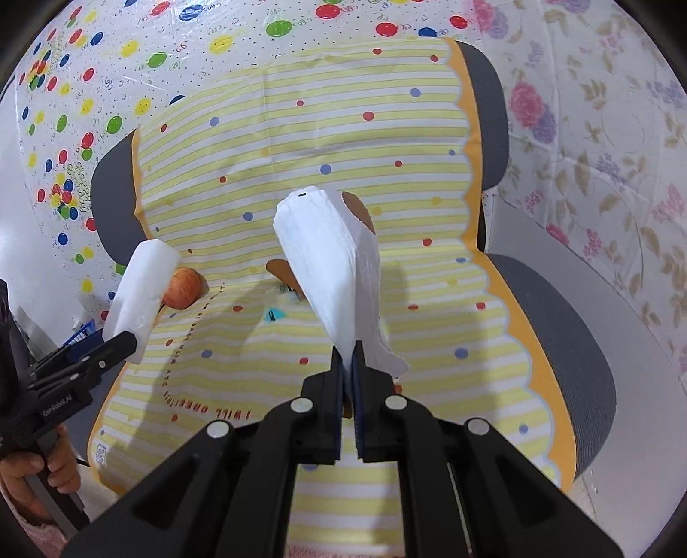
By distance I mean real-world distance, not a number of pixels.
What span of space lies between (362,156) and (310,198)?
0.228m

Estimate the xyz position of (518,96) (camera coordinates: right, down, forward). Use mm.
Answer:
(389, -427, 366)

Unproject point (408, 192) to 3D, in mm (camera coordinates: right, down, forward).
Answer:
(93, -139, 351)

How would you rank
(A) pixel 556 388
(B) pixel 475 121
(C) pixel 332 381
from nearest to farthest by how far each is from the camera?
(C) pixel 332 381 → (A) pixel 556 388 → (B) pixel 475 121

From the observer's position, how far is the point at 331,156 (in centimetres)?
33.1

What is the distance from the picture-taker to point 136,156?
0.331m

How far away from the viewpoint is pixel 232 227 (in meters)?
0.384

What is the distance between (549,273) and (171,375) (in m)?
0.749

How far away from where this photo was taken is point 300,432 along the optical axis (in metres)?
0.072

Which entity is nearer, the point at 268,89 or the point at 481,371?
the point at 481,371

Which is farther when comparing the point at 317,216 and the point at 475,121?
the point at 475,121

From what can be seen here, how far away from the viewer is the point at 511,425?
0.548 feet

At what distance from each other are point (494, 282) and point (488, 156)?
0.602 ft

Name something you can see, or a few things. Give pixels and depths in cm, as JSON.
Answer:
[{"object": "white padded wrapper", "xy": [331, 266], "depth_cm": 12.7}]

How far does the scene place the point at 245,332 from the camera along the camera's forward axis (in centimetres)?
31.9

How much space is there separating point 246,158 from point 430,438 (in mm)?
385

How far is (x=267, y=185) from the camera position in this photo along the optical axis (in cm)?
34.9

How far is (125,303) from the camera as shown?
0.160 meters
